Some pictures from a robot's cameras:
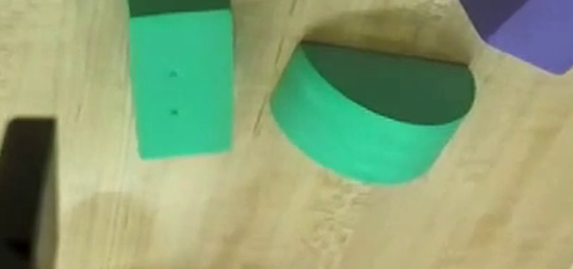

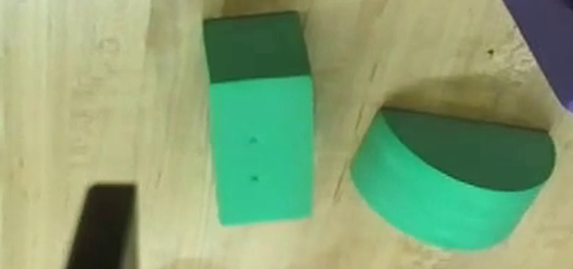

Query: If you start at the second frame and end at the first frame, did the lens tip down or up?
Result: Down.
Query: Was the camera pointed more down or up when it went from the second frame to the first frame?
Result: Down.
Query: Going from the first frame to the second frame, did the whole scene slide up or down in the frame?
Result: Down.
